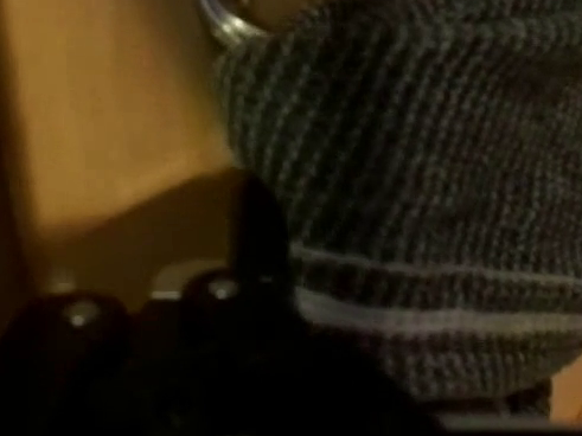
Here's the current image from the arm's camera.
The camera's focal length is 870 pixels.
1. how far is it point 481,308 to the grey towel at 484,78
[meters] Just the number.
0.045
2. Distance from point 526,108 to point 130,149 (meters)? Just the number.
0.082
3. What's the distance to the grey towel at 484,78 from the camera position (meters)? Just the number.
0.166
